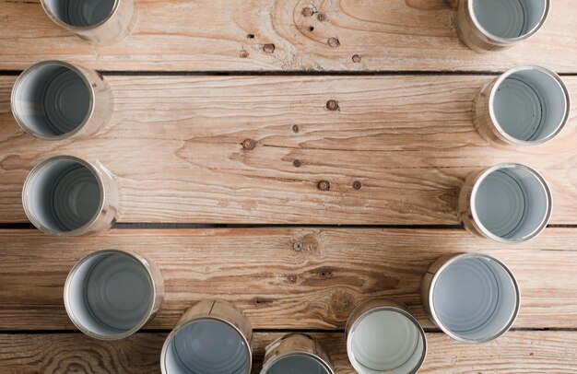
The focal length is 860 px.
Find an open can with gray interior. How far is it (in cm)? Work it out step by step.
Pixel: (471, 297)
Edges: (424, 276), (516, 317)
Size in pixels = √((516 − 424)² + (317 − 276)²) = 101 px
True size ≈ 9.3 cm
Distance from the camera = focal length × true size / size in pixels = 860 × 9.3 / 101 = 79.2 cm
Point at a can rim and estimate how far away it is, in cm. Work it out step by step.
Pixel: (433, 305)
Edges: (429, 286), (518, 312)
Size in pixels = √((518 − 429)² + (312 − 286)²) = 93 px
True size ≈ 8.2 cm
Distance from the camera = focal length × true size / size in pixels = 860 × 8.2 / 93 = 75.8 cm
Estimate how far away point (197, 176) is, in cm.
81.3
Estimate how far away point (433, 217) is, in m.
0.814
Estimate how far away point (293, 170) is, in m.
0.814
